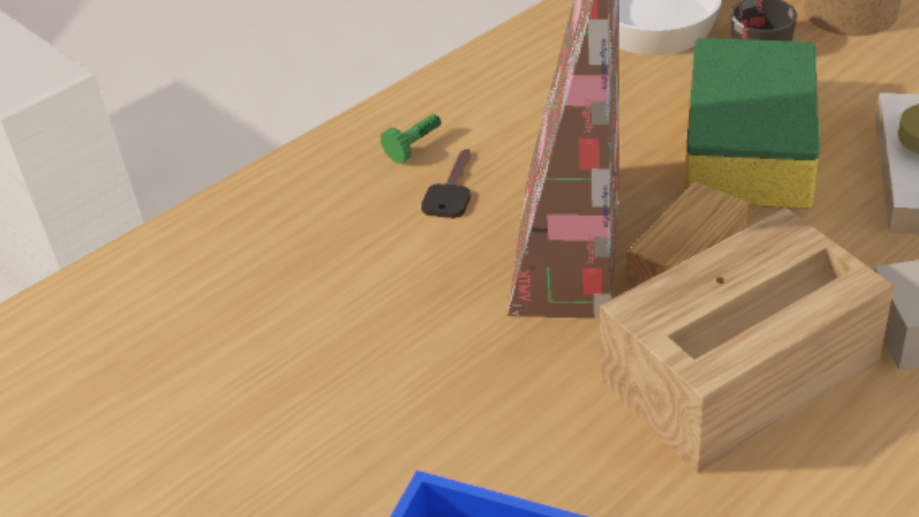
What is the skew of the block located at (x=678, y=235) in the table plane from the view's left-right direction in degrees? 52°
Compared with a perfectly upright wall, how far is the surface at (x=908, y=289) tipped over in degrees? 90°
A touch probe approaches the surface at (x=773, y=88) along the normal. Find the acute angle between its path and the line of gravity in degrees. 0°
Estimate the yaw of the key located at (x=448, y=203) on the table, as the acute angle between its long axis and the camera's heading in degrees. 20°
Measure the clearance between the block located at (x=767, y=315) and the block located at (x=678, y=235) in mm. 17 mm
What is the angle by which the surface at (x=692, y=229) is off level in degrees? 0°
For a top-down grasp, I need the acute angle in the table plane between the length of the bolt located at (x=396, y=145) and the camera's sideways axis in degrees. 45°
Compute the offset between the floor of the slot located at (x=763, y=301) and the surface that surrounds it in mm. 13 mm
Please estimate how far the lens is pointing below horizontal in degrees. 41°
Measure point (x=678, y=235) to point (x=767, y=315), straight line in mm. 80 mm
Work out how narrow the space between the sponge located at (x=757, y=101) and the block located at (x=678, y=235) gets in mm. 4 mm
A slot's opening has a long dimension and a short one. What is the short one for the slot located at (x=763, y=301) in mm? 18 mm
